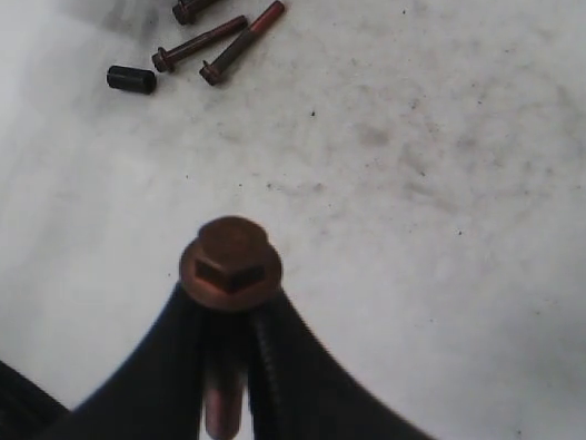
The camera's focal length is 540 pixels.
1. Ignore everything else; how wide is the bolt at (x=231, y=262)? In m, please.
0.019 metres
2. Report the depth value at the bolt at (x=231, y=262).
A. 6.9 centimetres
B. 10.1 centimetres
B. 10.1 centimetres
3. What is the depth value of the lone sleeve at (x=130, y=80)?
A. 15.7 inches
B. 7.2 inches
A. 15.7 inches
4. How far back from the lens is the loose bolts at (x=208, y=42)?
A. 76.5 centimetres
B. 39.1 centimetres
B. 39.1 centimetres
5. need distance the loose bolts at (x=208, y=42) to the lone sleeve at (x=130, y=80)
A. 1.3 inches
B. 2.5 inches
B. 2.5 inches
